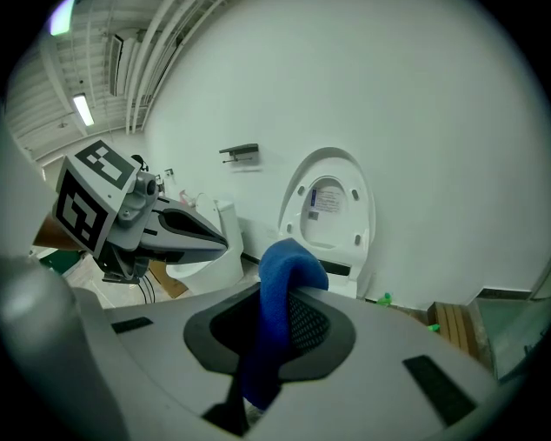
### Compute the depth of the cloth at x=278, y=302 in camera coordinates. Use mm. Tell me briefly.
The cloth at x=278, y=302 has a depth from the camera of 84 millimeters.

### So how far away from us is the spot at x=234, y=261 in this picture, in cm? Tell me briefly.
The depth of the spot at x=234, y=261 is 104.6 centimeters.

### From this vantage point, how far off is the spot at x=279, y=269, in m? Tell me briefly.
From where the picture was taken, the spot at x=279, y=269 is about 0.093 meters away.

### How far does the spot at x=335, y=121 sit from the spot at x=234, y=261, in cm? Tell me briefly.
As the crow flies, the spot at x=234, y=261 to the spot at x=335, y=121 is 116.1 centimeters.

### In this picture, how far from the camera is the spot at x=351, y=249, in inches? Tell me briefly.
Measured from the camera, the spot at x=351, y=249 is 19.5 inches away.

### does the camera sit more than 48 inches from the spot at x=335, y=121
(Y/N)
N

